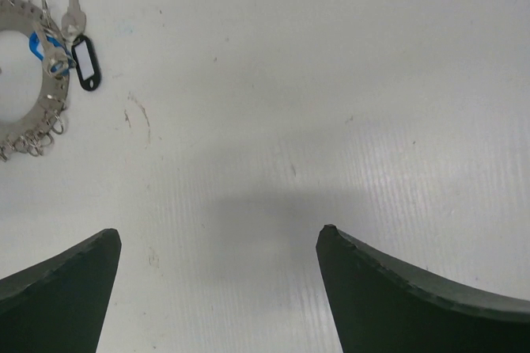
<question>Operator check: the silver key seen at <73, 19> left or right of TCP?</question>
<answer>Left</answer>
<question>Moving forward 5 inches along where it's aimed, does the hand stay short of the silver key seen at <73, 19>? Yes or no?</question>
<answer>Yes</answer>
